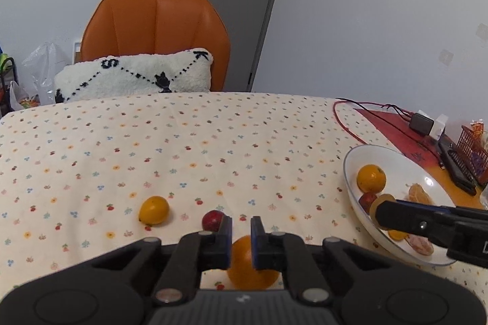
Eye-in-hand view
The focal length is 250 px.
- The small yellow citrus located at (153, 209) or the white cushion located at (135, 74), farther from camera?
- It would be the white cushion.
